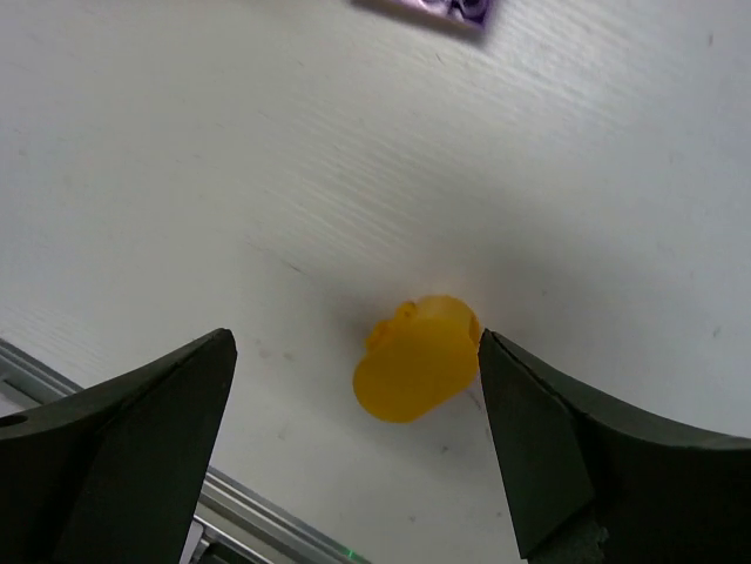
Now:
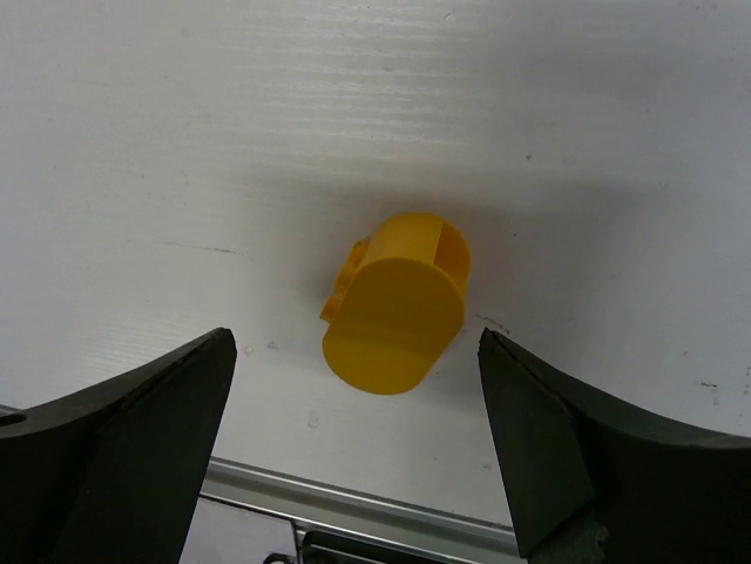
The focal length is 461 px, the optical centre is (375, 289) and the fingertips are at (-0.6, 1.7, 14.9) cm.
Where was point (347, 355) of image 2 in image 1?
[374, 381]
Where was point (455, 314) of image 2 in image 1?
[468, 370]
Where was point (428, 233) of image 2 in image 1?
[461, 312]
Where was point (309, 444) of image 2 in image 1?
[269, 454]
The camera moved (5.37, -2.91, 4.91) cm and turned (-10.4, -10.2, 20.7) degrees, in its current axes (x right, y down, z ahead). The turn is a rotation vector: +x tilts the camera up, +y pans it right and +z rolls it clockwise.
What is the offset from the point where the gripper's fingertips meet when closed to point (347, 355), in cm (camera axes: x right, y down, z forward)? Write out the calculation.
Same point in image 1: (374, 381)
Lens distortion: small
With the camera's turn undone = (374, 381) rotated by (10.4, 10.2, -20.7) degrees = (473, 278)
Disparity in x = 473 − 347 = 126 px
Pixels from centre = 473 − 375 = 98 px
Depth = (focal length × move right − pixels from centre × move ahead) ÷ disparity = (461 × 5.37 − 98 × 4.91) ÷ 126 = (2475.57 − 481.18) ÷ 126 = 1994.39 ÷ 126 = 15.8 cm
Right of the camera = (x − centre x) × depth ÷ focal length = (347 − 375) × 15.8 ÷ 461 = -1.0 cm
Down from the camera = (y − centre y) × depth ÷ focal length = (355 − 289) × 15.8 ÷ 461 = 2.3 cm
Offset = (right, down, depth) − fingertips = (-1.0, 2.3, 15.8) − (-0.6, 1.7, 14.9) = (-0.4, 0.6, 0.9) cm
Between the fingers? maybe
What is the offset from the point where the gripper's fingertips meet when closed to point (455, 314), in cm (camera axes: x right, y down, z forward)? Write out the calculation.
Same point in image 1: (468, 370)
Lens distortion: small
With the camera's turn undone = (468, 370) rotated by (10.4, 10.2, -20.7) degrees = (564, 234)
Disparity in x = 564 − 455 = 109 px
Pixels from centre = 564 − 375 = 189 px
Depth = (focal length × move right − pixels from centre × move ahead) ÷ disparity = (461 × 5.37 − 189 × 4.91) ÷ 109 = (2475.57 − 927.99) ÷ 109 = 1547.58 ÷ 109 = 14.2 cm
Right of the camera = (x − centre x) × depth ÷ focal length = (455 − 375) × 14.2 ÷ 461 = 2.5 cm
Down from the camera = (y − centre y) × depth ÷ focal length = (314 − 289) × 14.2 ÷ 461 = 0.8 cm
Offset = (right, down, depth) − fingertips = (2.5, 0.8, 14.2) − (-0.6, 1.7, 14.9) = (3.1, -0.9, -0.7) cm
Between the fingers? maybe
